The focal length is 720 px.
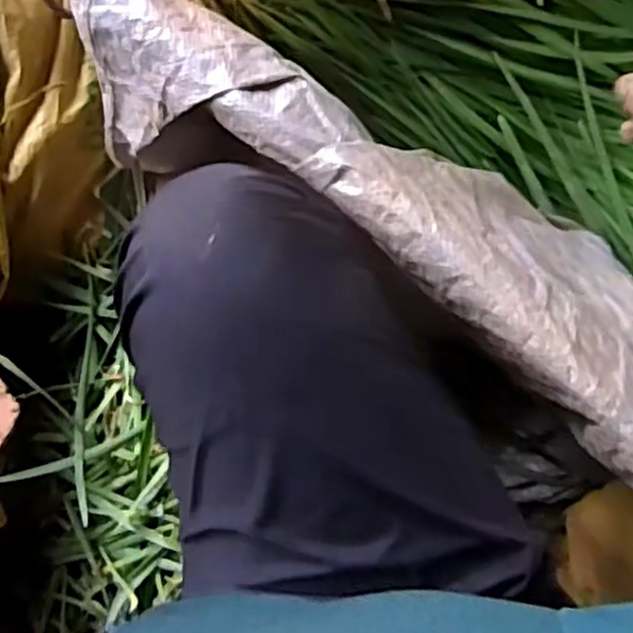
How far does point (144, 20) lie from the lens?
41.8 centimetres

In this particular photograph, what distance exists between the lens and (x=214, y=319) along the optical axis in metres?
0.33

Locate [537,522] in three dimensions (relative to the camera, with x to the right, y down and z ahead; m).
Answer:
(0.216, 0.201, 0.785)

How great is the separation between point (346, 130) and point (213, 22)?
0.11 m

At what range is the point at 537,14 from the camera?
698 millimetres

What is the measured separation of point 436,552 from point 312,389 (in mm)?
106

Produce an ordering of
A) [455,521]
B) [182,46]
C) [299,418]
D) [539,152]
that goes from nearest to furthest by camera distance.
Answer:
[299,418] → [455,521] → [182,46] → [539,152]

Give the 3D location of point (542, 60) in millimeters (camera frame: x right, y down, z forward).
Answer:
(219, -253, 710)

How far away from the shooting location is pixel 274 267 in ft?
1.09

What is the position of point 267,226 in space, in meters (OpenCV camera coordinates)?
(-0.024, -0.043, 0.333)

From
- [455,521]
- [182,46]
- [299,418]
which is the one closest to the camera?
[299,418]

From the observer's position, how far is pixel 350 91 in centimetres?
67.8

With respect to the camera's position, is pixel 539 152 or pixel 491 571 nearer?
pixel 491 571

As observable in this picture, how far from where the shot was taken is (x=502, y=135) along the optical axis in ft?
2.21

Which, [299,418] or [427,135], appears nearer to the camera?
[299,418]

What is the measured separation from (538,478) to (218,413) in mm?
502

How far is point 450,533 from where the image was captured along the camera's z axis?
380mm

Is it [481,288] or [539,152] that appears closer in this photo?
[481,288]

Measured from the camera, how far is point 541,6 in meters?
0.69

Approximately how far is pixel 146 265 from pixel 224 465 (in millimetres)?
103

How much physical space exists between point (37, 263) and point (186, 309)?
0.40m

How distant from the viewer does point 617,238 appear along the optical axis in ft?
2.25

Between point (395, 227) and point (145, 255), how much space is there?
154mm
